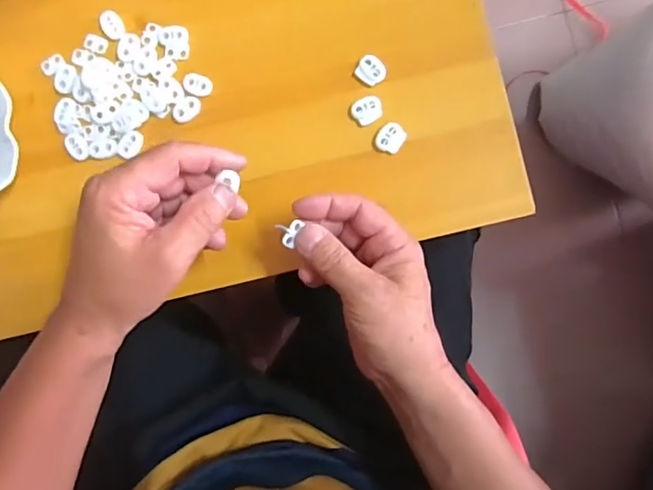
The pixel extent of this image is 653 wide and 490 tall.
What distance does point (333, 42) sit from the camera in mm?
398

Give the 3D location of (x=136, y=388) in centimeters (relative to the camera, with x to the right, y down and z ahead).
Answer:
(-18.7, 14.1, 50.8)

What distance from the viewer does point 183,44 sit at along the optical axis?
398 mm

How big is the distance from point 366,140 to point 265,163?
7.9 centimetres

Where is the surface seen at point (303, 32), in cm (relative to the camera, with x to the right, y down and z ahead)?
(-1.8, -16.4, 40.0)

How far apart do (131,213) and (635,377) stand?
838 millimetres

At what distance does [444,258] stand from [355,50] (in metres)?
0.20

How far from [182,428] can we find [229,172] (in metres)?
0.27

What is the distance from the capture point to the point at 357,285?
0.32m

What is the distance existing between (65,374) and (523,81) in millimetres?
816

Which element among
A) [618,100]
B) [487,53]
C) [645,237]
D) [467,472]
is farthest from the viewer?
[645,237]

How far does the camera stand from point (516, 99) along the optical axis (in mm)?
873

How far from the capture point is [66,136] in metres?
0.40

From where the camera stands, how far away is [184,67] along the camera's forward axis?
40.0 centimetres

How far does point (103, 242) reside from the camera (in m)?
0.29

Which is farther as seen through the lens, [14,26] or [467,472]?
[14,26]

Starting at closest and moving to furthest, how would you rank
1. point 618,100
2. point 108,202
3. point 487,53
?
point 108,202 < point 487,53 < point 618,100

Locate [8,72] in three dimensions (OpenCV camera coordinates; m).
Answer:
(-0.253, -0.137, 0.411)

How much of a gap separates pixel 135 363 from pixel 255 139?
0.28 m

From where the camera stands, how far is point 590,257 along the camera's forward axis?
2.888 feet

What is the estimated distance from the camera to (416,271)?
0.33 meters

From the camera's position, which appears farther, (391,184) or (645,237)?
(645,237)

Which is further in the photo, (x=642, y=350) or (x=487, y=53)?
(x=642, y=350)
